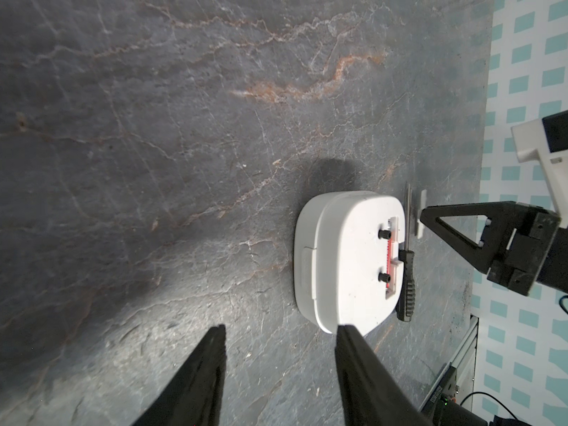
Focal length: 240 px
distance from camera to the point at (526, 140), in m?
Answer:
0.221 metres.
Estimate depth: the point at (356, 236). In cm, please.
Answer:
The camera is 14.9 centimetres from the point at (356, 236).
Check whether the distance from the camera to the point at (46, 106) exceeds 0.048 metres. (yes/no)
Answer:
Yes
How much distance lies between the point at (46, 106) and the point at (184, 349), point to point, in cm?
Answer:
I'd say 11.3 centimetres.
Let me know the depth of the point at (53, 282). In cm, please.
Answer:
Roughly 8.6 centimetres.
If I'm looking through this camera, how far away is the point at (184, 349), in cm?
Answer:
Close to 12.1 centimetres.
